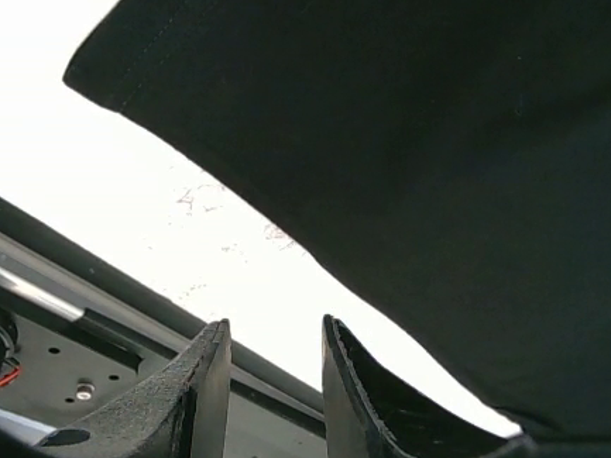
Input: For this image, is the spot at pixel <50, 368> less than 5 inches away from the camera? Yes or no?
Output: No
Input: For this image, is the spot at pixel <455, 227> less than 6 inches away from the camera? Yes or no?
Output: No
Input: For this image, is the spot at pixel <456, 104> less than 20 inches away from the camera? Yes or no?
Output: Yes
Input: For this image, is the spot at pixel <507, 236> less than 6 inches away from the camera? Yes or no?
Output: No
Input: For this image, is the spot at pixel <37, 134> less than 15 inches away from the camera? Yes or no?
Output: Yes
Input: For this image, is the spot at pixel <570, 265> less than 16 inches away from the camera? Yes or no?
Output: Yes
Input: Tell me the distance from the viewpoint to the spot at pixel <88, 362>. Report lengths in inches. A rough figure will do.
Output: About 11 inches
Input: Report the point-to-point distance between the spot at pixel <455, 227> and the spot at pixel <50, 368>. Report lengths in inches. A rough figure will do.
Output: About 9 inches
